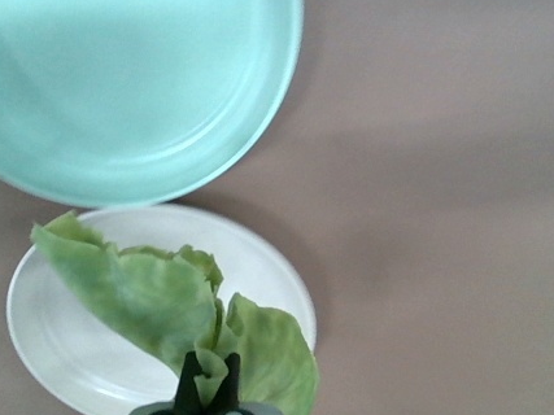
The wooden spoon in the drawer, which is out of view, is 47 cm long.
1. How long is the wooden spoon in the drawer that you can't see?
47 cm
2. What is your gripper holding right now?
A green lettuce leaf
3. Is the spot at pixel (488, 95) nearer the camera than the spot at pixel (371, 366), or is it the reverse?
The spot at pixel (488, 95) sits closer.
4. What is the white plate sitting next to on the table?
The white plate is next to the mint-green plate.
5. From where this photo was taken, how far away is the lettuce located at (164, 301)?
Its depth is about 6.1 in.
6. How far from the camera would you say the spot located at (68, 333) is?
Its depth is about 13.3 in.
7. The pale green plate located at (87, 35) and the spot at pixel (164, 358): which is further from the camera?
The pale green plate located at (87, 35) is farther.
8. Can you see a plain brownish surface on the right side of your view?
Yes, a plain brownish surface fills the right side.
